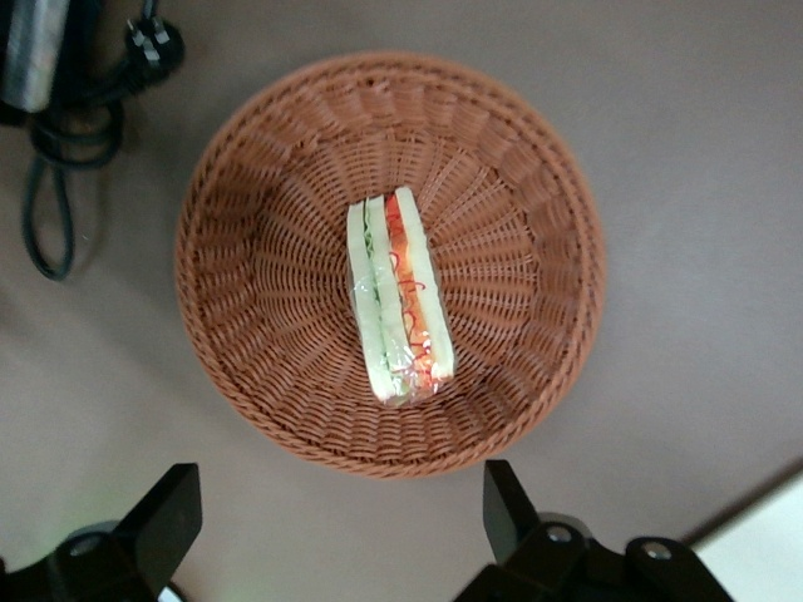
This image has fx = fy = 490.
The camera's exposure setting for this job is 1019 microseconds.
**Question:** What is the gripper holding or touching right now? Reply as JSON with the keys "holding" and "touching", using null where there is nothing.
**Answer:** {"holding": null, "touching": null}

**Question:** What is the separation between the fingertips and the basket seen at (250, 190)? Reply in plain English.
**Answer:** approx 25.3 cm

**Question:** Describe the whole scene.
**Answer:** A round, brown woven basket sits on a plain grey surface with a wrapped sandwich inside it. A black cable with a plug lies at the upper left, next to a dark object with a silvery part. Two black gripper fingers reach in from the bottom edge.

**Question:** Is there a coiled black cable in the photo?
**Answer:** Yes, there is a coiled black cable at the upper left.

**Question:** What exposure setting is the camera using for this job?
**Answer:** The camera's exposure is set to 1019 microseconds.

